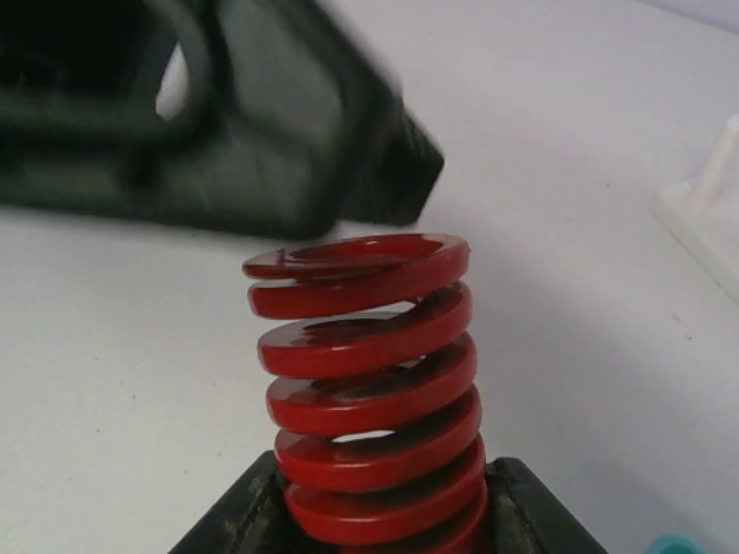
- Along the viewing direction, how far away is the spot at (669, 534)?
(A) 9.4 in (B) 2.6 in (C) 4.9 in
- A
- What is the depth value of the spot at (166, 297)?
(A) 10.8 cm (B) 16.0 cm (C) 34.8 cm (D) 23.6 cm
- C
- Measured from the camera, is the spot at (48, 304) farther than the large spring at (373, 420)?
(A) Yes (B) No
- A
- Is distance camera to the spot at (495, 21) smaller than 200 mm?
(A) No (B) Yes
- A
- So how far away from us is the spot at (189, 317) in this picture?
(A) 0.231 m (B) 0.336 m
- B
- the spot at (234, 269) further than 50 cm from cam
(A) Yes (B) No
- B
